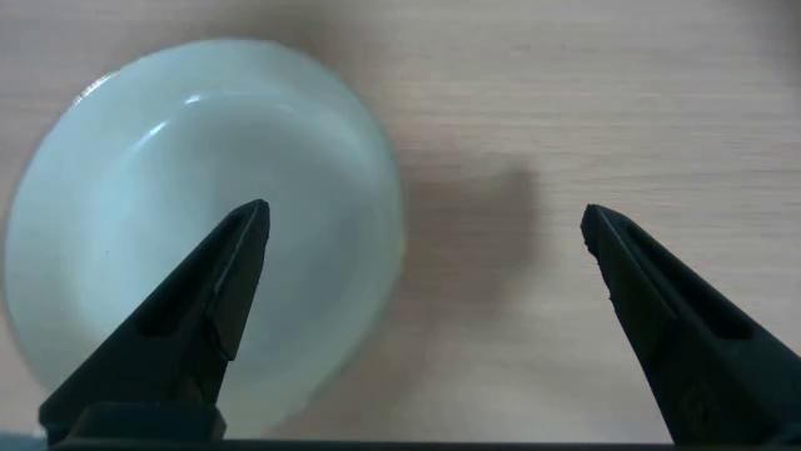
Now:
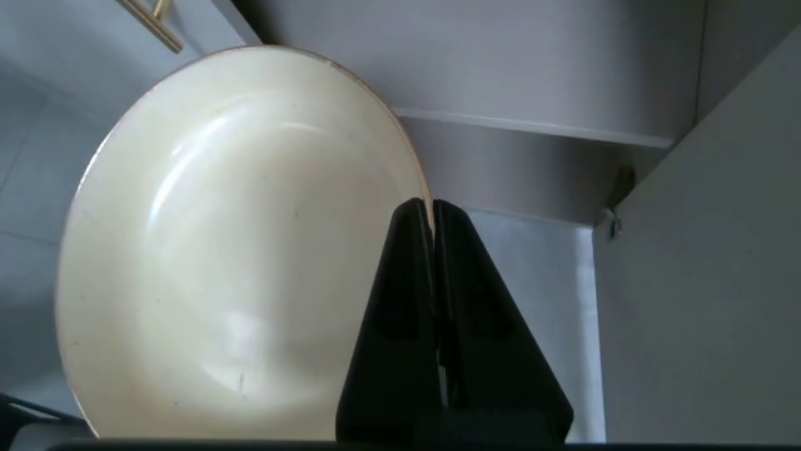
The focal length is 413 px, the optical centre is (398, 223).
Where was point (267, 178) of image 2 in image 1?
out of view
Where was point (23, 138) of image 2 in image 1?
out of view
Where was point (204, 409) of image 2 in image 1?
out of view
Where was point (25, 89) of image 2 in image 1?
out of view
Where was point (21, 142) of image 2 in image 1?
out of view
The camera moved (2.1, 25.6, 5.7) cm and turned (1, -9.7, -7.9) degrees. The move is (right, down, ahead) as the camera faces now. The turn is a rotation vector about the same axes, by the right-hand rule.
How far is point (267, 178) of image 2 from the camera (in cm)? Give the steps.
Same point in image 1: out of view, so can't triangulate
Depth ≈ 16.8 cm
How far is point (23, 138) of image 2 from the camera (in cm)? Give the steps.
Same point in image 1: out of view, so can't triangulate
Depth ≈ 56.7 cm
